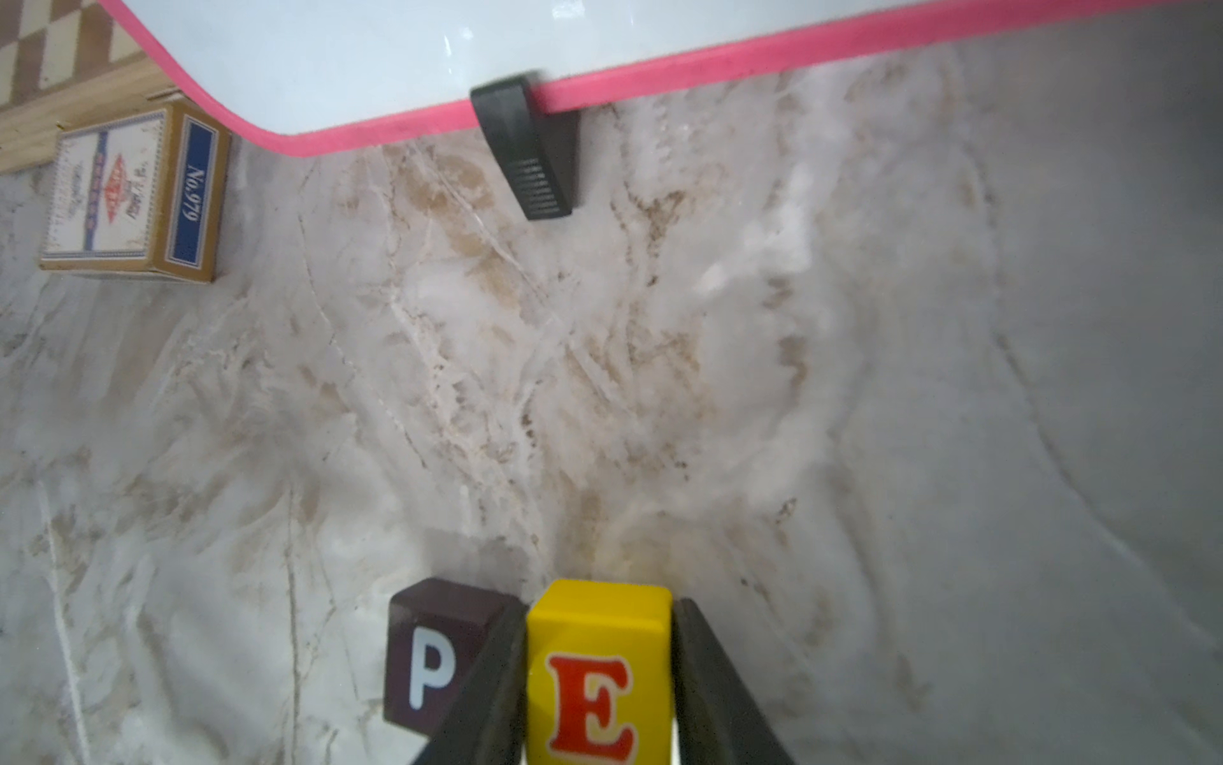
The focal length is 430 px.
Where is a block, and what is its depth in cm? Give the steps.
Location: (596, 628)
Endpoints: (527, 672), (671, 672)
Span in the image = 671 - 527 = 144 px
True span ≈ 2.6 cm
Distance = focal length · true span / span in the image = 430 · 2.6 / 144 = 7.8 cm
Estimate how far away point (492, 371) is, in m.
0.12
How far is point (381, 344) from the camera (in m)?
0.14
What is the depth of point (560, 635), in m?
0.08
